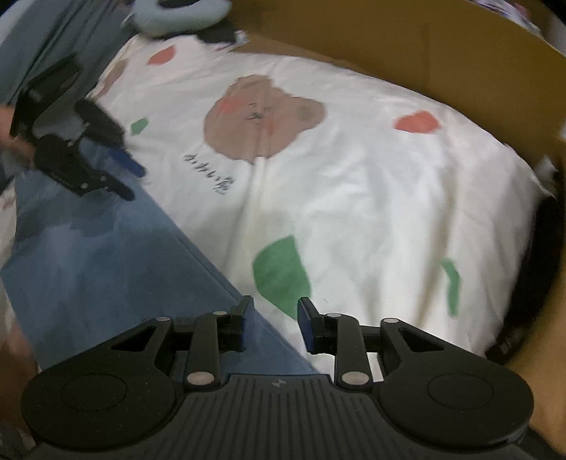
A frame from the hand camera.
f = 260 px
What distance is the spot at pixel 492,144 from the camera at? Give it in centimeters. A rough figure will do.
Approximately 28 centimeters

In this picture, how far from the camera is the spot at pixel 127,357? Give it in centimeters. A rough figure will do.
Approximately 6 centimeters

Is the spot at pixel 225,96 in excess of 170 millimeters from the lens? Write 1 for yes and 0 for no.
1

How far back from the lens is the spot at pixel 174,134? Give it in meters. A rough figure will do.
Approximately 0.35 meters

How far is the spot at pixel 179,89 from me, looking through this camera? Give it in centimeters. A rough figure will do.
Approximately 41 centimeters

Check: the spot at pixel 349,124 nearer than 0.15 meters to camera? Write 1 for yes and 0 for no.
0

